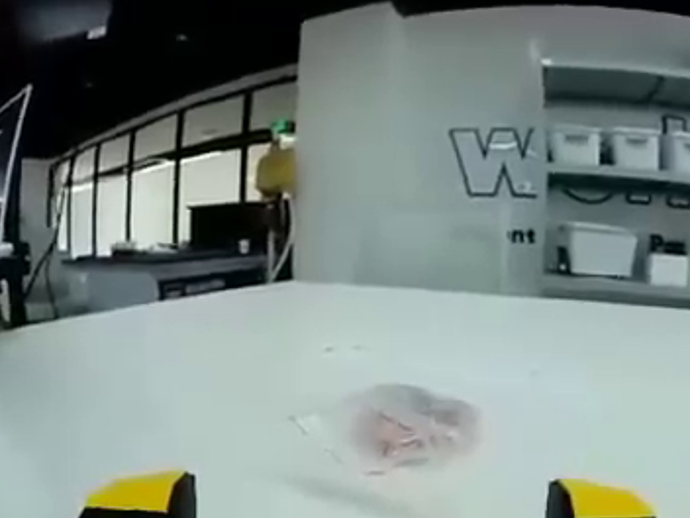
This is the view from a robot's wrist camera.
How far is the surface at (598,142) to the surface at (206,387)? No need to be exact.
The distance of the surface at (598,142) from the surface at (206,387) is about 7 ft.
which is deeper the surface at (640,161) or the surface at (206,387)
For the surface at (640,161) versus the surface at (206,387), the deeper object is the surface at (640,161).
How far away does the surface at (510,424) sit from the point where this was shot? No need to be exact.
From the viewpoint of this photo, the surface at (510,424) is 1 ft away.
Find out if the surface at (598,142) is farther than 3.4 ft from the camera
yes
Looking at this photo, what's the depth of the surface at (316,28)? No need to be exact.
From the viewpoint of this photo, the surface at (316,28) is 9 ft away.
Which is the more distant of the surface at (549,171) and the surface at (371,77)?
Between the surface at (549,171) and the surface at (371,77), the greater distance from the camera belongs to the surface at (371,77).
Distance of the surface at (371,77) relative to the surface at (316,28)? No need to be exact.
The vector from the surface at (316,28) to the surface at (371,77) has a length of 2 ft.
